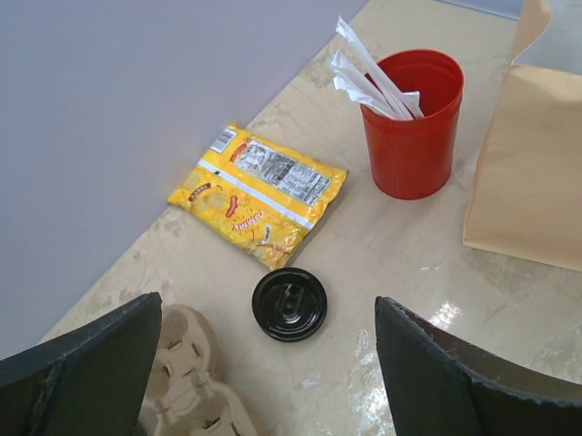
distance camera to the loose black lid	48.4 centimeters
viewer distance to the bag	32.0 centimeters
true width of the loose black lid	8.9 centimeters
distance the bag at column 545, row 175 to the loose black lid at column 291, row 306	29.6 centimeters
